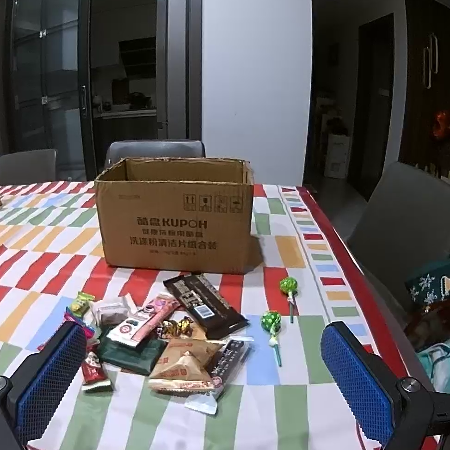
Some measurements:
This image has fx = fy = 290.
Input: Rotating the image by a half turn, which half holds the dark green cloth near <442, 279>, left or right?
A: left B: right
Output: A
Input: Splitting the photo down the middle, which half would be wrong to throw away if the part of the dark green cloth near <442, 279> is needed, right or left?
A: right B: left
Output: A
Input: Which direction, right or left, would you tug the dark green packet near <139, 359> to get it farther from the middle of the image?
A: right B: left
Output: B
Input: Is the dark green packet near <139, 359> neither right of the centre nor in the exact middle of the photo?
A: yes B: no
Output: A
